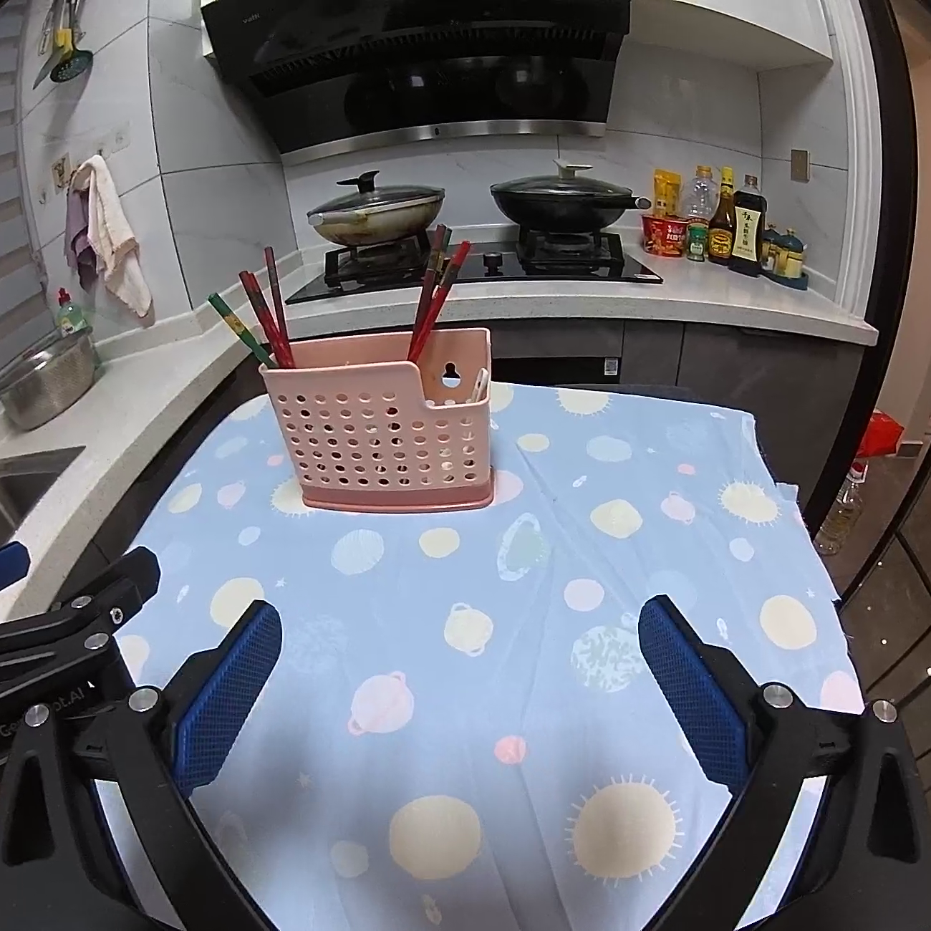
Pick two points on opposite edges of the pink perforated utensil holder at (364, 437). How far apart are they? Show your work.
Real size ≈ 16.0 cm
Edge pixels: (373, 334), (382, 512)
Apparent size = √((382 - 373)² + (512 - 334)²) = 178 px
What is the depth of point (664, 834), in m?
0.17
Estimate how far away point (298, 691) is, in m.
0.27
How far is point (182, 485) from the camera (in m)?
0.45
